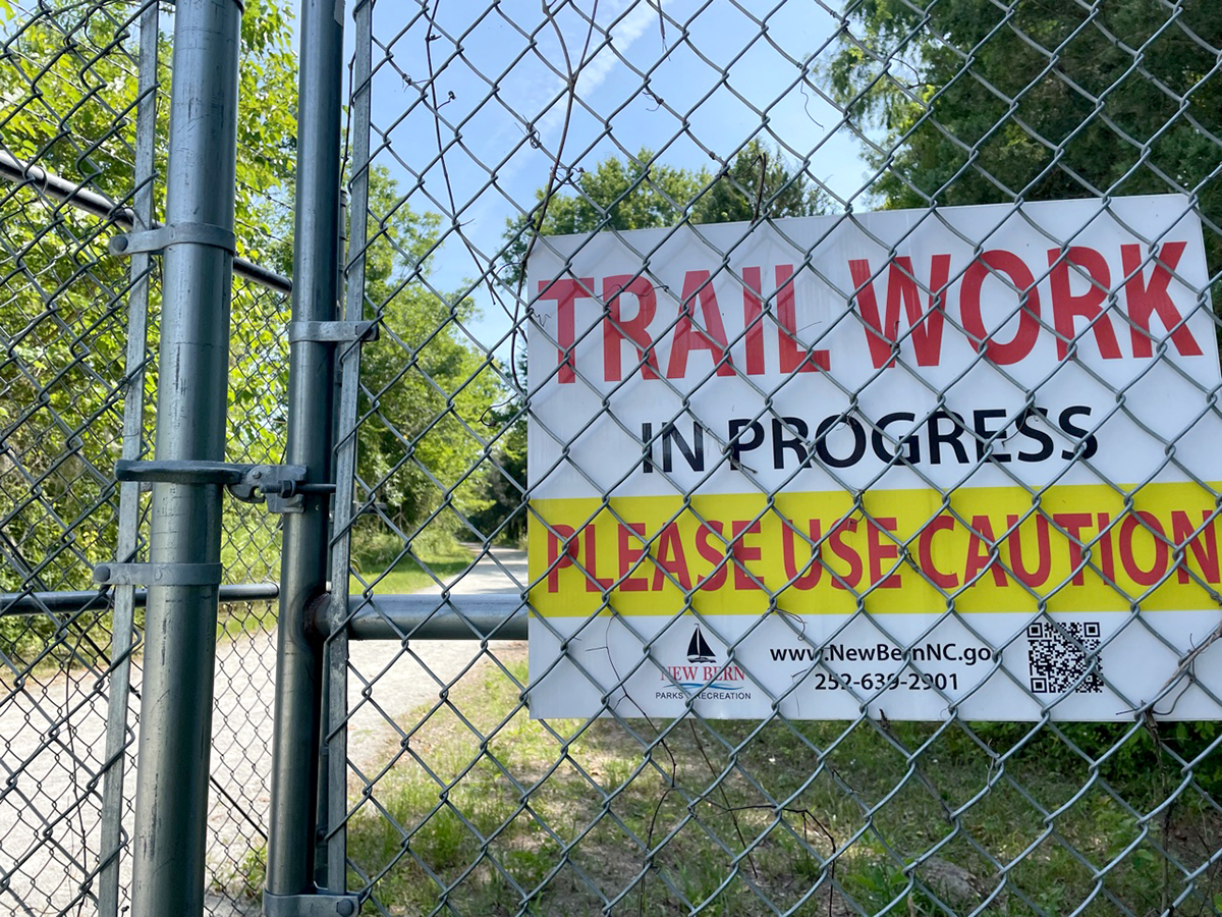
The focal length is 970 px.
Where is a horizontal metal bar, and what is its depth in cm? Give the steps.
Pixel: (436, 616)
Edge pixels: (349, 617), (528, 616)
Size in pixels = sqrt((528 - 349)^2 + (617 - 616)^2) = 179 px
Actual size: about 17.0 cm
Distance from the camera = focal length * actual size / size in pixels = 970 * 17.0 / 179 = 92.1 cm
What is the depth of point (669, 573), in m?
0.921
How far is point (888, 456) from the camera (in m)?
0.903
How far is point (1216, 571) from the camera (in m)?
0.866
